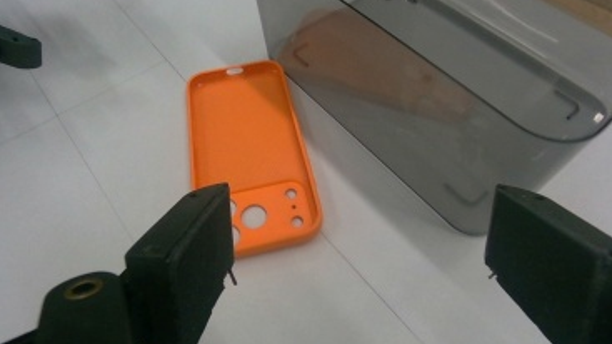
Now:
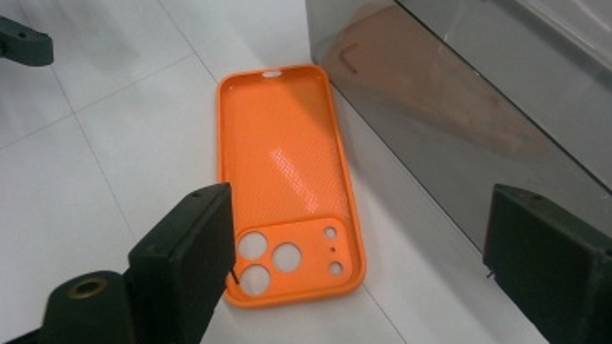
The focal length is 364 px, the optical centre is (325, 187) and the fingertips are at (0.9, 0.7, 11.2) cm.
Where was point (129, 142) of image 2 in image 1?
[109, 136]
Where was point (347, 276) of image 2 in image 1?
[307, 227]
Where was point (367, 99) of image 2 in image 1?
[319, 86]
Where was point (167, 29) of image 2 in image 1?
[140, 42]
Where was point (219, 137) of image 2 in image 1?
[190, 124]
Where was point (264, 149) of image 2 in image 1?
[231, 132]
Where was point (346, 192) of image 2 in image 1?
[303, 160]
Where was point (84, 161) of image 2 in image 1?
[69, 155]
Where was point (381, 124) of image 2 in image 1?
[330, 102]
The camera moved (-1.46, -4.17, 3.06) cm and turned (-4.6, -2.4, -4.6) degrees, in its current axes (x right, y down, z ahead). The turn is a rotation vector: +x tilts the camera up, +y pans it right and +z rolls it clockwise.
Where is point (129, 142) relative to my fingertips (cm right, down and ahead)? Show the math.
In image 1: (109, 136)
Lens distortion: small
Without the rotation = (109, 136) rotated by (4.6, 2.4, 4.6) degrees = (132, 91)
Parallax in y = 91 - 142 = -51 px
Pixels from centre = 91 - 187 = -96 px
Depth = (focal length * move down - pixels from centre * move ahead) / parallax = (364 * (-4.17) - (-96) * 3.06) / (-51) = (-1517.88 - (-293.76)) / (-51) = -1224.12 / (-51) = 24.0 cm
Right of the camera = (x - centre x) * depth / focal length = (129 - 325) * 24.0 / 364 = -12.9 cm
Down from the camera = (y - centre y) * depth / focal length = (142 - 187) * 24.0 / 364 = -3.0 cm
From the fingertips = (right, down, depth) - fingertips = (-12.9, -3.0, 24.0) - (0.9, 0.7, 11.2) = (-13.8, -3.7, 12.8) cm
Would the fingertips close on that exact spot? no
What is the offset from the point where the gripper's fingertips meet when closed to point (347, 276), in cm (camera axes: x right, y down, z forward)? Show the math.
In image 1: (307, 227)
Lens distortion: small
Without the rotation = (307, 227) rotated by (4.6, 2.4, 4.6) degrees = (320, 197)
Parallax in y = 197 - 276 = -79 px
Pixels from centre = 197 - 187 = 10 px
Depth = (focal length * move down - pixels from centre * move ahead) / parallax = (364 * (-4.17) - 10 * 3.06) / (-79) = (-1517.88 - 30.6) / (-79) = -1548.48 / (-79) = 19.6 cm
Right of the camera = (x - centre x) * depth / focal length = (347 - 325) * 19.6 / 364 = 1.2 cm
Down from the camera = (y - centre y) * depth / focal length = (276 - 187) * 19.6 / 364 = 4.8 cm
From the fingertips = (right, down, depth) - fingertips = (1.2, 4.8, 19.6) - (0.9, 0.7, 11.2) = (0.3, 4.1, 8.4) cm
Would the fingertips close on that exact spot? no
